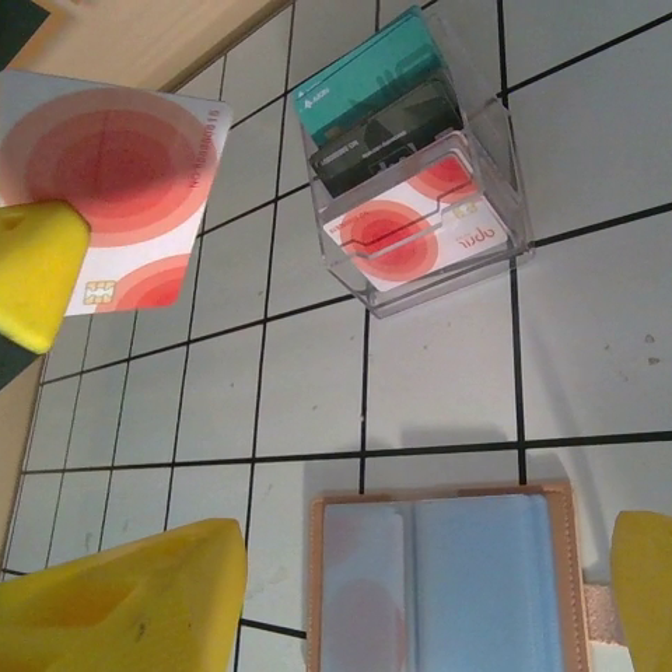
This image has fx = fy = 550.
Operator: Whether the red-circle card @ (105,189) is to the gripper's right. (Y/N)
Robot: N
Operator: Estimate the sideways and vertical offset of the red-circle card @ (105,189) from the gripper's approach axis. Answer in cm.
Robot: Move 8.8 centimeters left and 4.2 centimeters up.
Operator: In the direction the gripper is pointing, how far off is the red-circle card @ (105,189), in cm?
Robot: Close to 8.7 centimeters.
